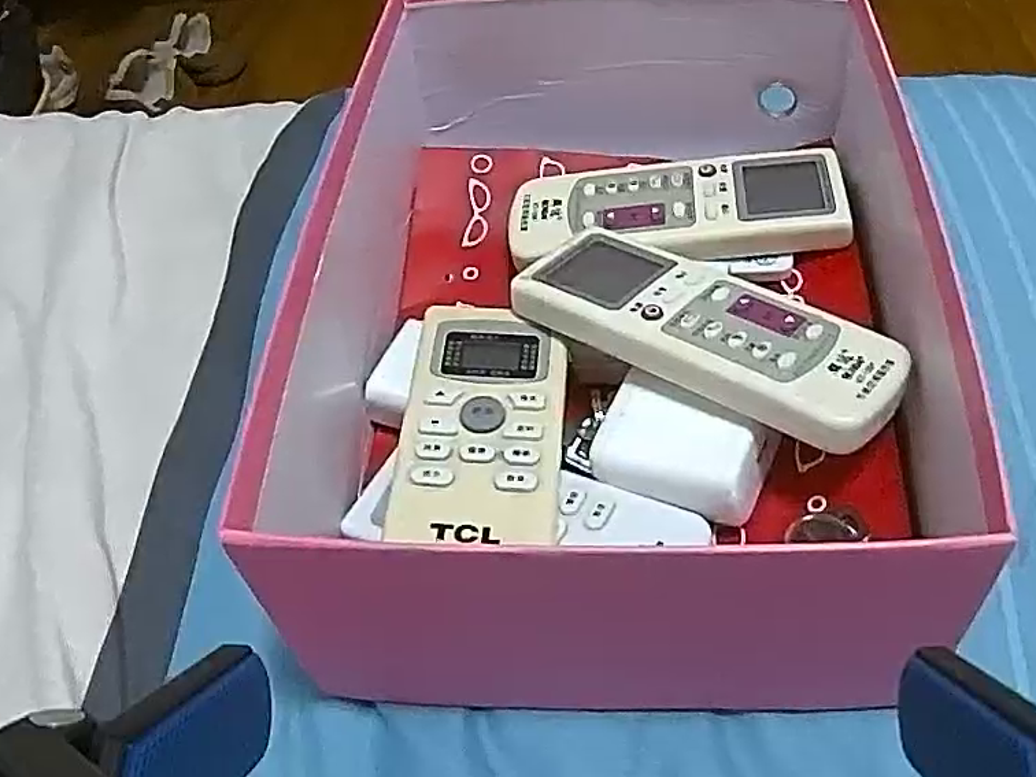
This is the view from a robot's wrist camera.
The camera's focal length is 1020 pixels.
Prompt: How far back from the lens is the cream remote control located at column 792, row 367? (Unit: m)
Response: 0.337 meters.

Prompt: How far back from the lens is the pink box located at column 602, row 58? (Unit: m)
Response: 0.460 meters.

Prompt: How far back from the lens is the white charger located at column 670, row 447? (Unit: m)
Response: 0.355 meters.

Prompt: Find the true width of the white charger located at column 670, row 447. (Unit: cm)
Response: 3.8 centimeters.

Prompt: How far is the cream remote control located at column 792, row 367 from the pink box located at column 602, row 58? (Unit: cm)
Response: 20.5 centimeters.

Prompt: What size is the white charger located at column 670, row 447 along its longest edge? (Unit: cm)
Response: 6.2 centimeters.

